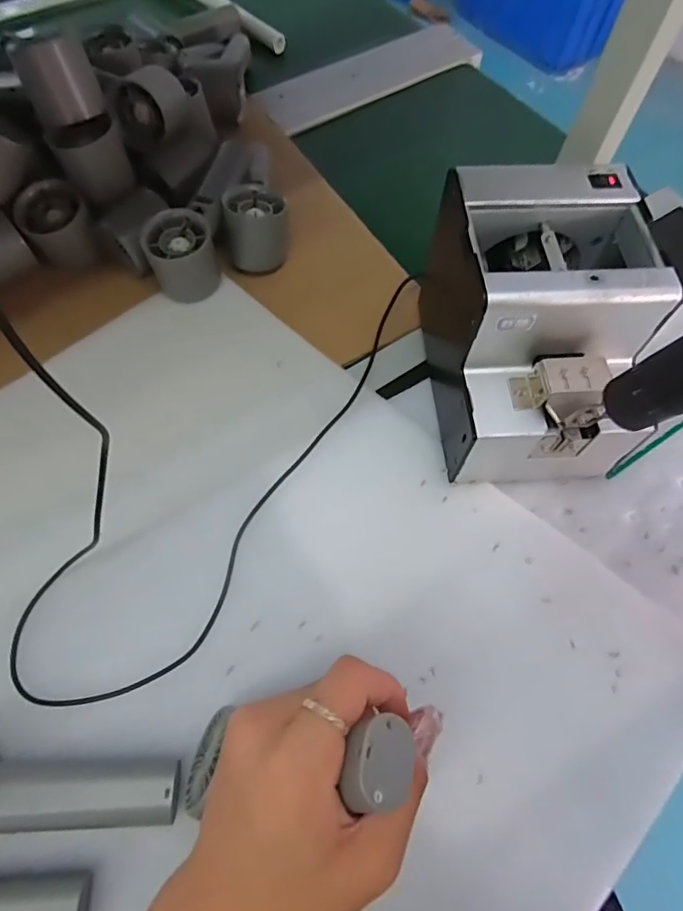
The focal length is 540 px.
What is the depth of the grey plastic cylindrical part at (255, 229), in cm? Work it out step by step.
Opposite edges: (257, 184), (256, 275)
Physical size: about 8.3 cm
Size in pixels = sqrt((257 - 256)^2 + (275 - 184)^2) = 91 px
Distance = focal length * physical size / size in pixels = 540 * 8.3 / 91 = 49.3 cm
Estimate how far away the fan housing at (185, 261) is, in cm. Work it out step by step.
Opposite edges: (181, 208), (182, 303)
Physical size: about 8.2 cm
Size in pixels = sqrt((182 - 181)^2 + (303 - 208)^2) = 95 px
Distance = focal length * physical size / size in pixels = 540 * 8.2 / 95 = 46.6 cm
